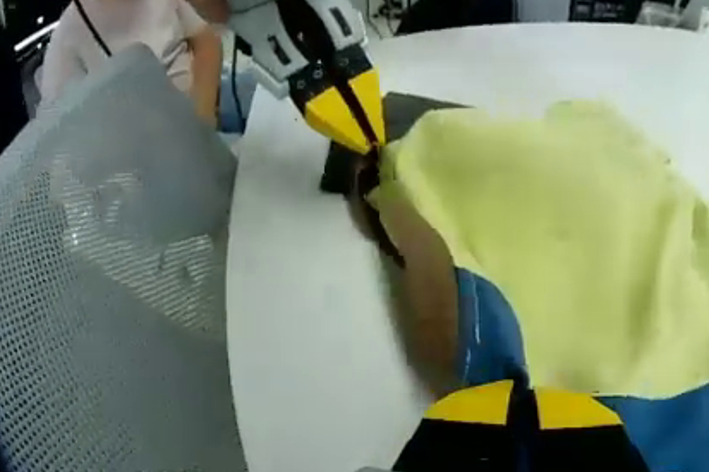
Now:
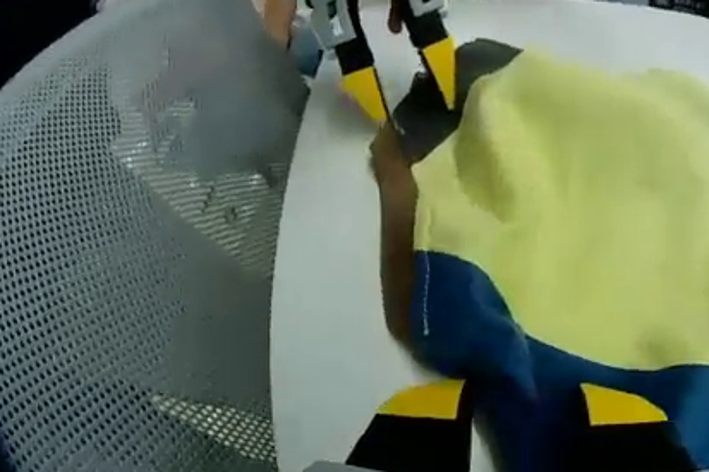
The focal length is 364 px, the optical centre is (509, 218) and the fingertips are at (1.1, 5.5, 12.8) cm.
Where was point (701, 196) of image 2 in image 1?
[610, 232]
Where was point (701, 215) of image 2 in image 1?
[611, 252]
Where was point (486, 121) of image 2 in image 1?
[404, 180]
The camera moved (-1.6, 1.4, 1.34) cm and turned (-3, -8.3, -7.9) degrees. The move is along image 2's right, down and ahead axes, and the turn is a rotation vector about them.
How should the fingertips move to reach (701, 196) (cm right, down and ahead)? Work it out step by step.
Same point in image 1: (610, 232)
Lens distortion: too large to triangulate
Depth by eye ≈ 17.8 cm
Right of the camera ≈ 10.4 cm
Down from the camera ≈ -1.2 cm
From the fingertips = (right, down, depth) − fingertips = (10.4, -1.2, 17.8) − (1.1, 5.5, 12.8) = (9.3, -6.7, 5.0) cm
Between the fingers? no
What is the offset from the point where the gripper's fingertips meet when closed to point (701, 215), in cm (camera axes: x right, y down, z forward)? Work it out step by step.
Same point in image 1: (611, 252)
Lens distortion: too large to triangulate
Depth by eye ≈ 17.3 cm
Right of the camera ≈ 10.1 cm
Down from the camera ≈ -0.2 cm
From the fingertips = (right, down, depth) − fingertips = (10.1, -0.2, 17.3) − (1.1, 5.5, 12.8) = (9.0, -5.7, 4.5) cm
Between the fingers? no
